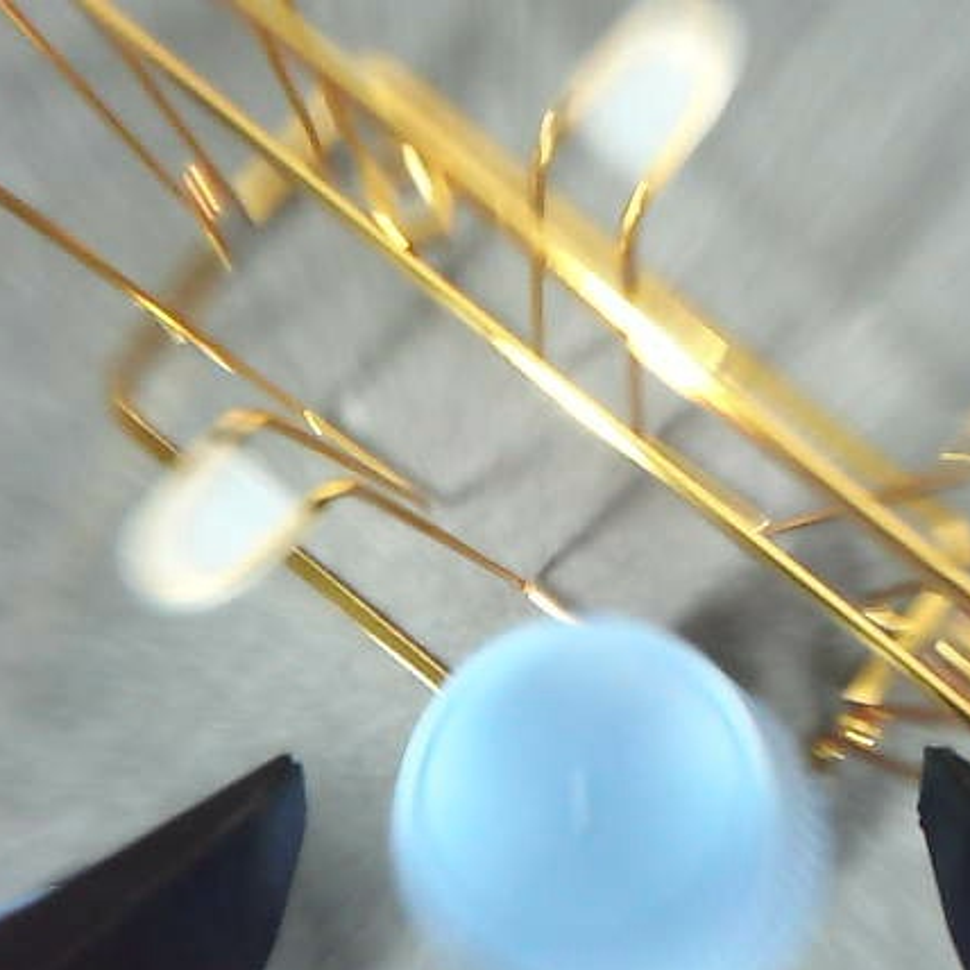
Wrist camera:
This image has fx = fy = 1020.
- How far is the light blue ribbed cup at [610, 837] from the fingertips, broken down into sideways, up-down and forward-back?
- left: 0.001m, down: 0.019m, forward: 0.015m
